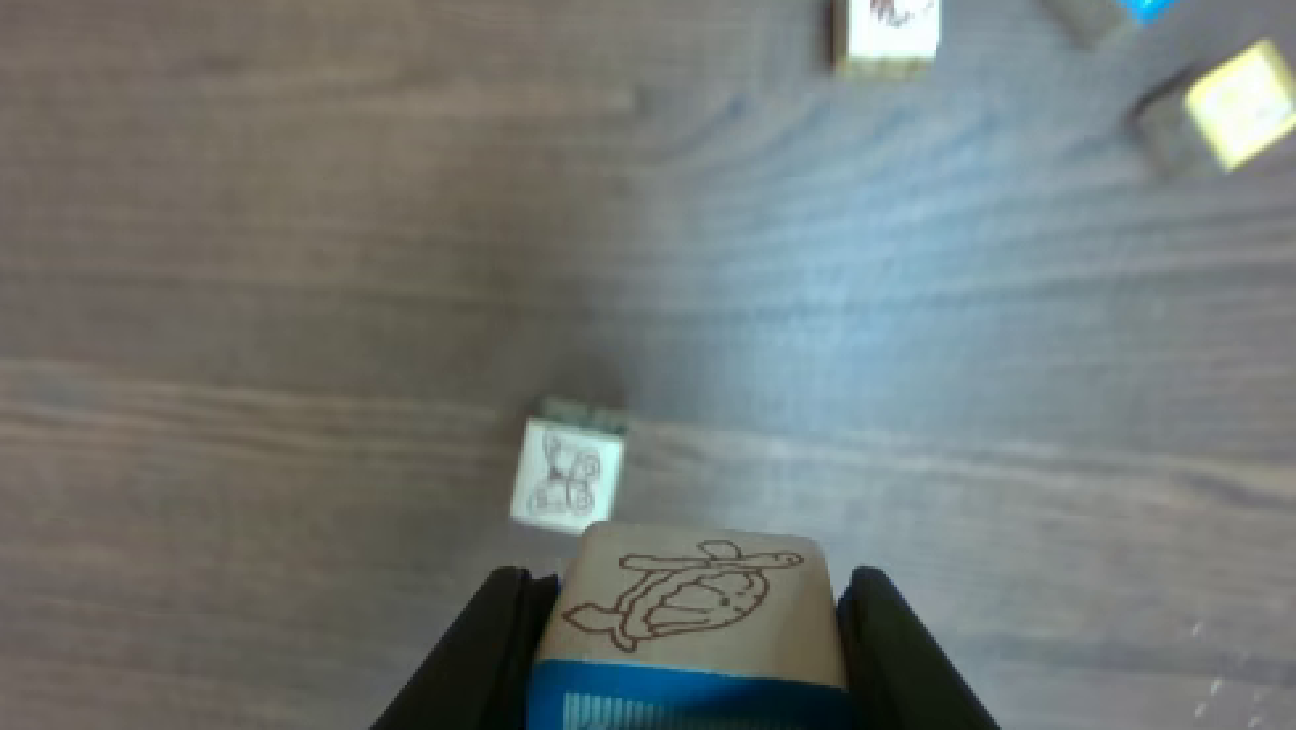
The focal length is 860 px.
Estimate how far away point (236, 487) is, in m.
0.320
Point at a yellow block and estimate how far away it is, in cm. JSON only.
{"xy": [1247, 101], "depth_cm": 28.3}
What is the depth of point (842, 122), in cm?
31.5
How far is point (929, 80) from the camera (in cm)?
31.4
